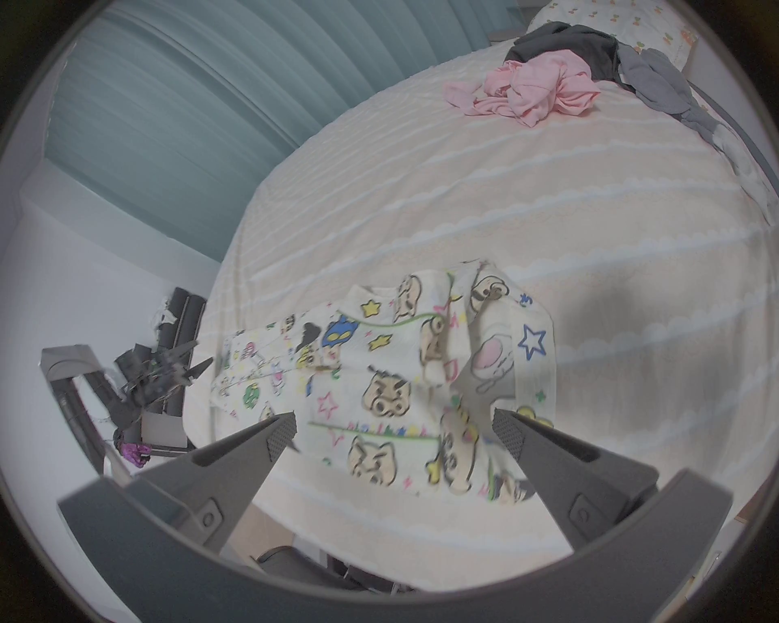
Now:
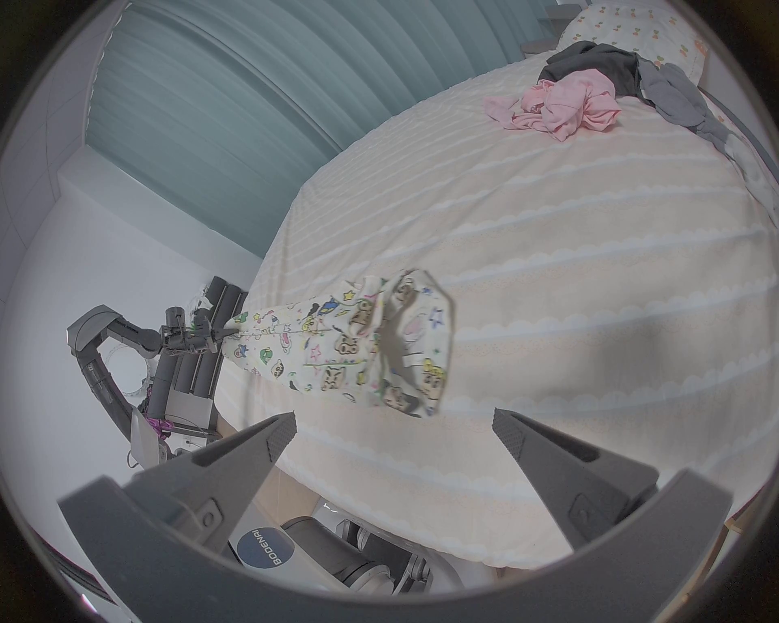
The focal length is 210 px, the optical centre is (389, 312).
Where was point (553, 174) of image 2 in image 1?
[523, 164]
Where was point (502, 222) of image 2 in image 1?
[462, 226]
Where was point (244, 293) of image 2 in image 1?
[205, 304]
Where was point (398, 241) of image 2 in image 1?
[344, 251]
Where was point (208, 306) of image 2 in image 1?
[172, 319]
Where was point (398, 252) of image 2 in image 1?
[344, 265]
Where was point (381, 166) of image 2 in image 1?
[334, 162]
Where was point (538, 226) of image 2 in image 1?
[505, 230]
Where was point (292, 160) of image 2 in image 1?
[248, 160]
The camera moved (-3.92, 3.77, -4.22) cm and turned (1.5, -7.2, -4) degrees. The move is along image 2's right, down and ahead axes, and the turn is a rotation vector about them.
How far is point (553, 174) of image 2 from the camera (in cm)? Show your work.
In image 1: (523, 164)
Lens distortion: too large to triangulate
Depth ≈ 22.4 cm
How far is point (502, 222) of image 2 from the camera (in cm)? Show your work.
In image 1: (462, 226)
Lens distortion: too large to triangulate
Depth ≈ 25.1 cm
